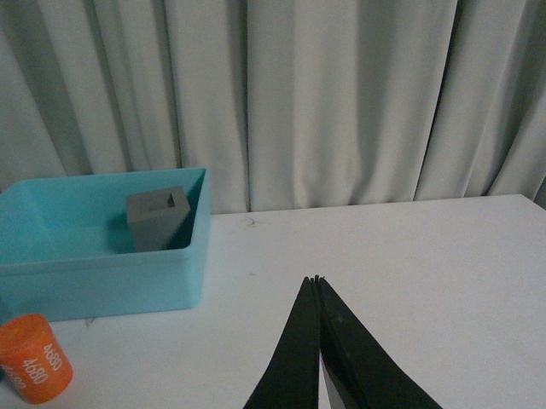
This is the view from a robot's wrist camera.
Along the viewing direction, how far away is pixel x=517, y=273, in centimetres?
Answer:
48.8 cm.
Between pixel x=171, y=106 and pixel x=10, y=337, what's closest to the camera?
Answer:
Pixel x=10, y=337.
Say which is more distant from the camera: pixel x=244, y=355 or pixel x=276, y=62.
Answer:
Pixel x=276, y=62.
